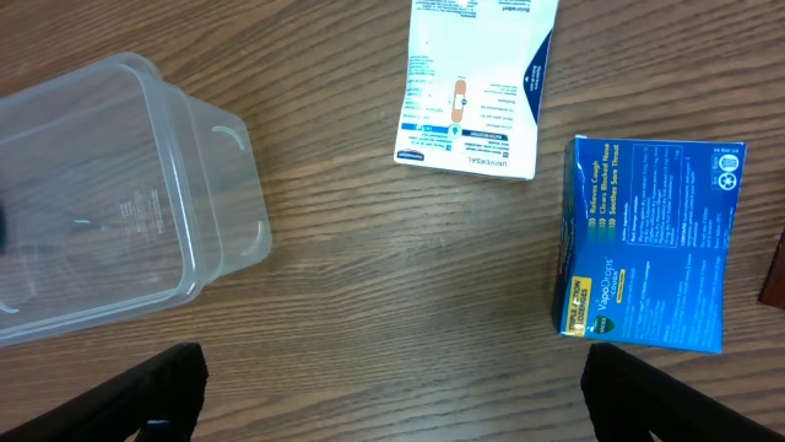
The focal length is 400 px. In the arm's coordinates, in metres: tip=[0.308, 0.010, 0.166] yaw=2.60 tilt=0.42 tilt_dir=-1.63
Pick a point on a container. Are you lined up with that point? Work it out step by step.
Container: pixel (135, 214)
Where the gripper would land: (444, 257)
Error right in the image ≈ -0.252 m
Error up in the image ≈ 0.025 m
Image right, in the arm's axes = (cos(yaw), sin(yaw)) = (cos(2.60), sin(2.60)) = (-0.857, 0.516)
Image up, in the arm's axes = (-sin(yaw), cos(yaw)) = (-0.516, -0.857)
Move = error right · image right + error up · image up = -0.252 · (-0.857, 0.516) + 0.025 · (-0.516, -0.857) = (0.203, -0.151) m
Goal = tip + move = (0.308, 0.010) + (0.203, -0.151) = (0.511, -0.141) m
Length of the move = √(0.203² + (-0.151)²) = 0.253 m
Lined up (within 0.02 m)? 0.253 ≥ 0.02, so no
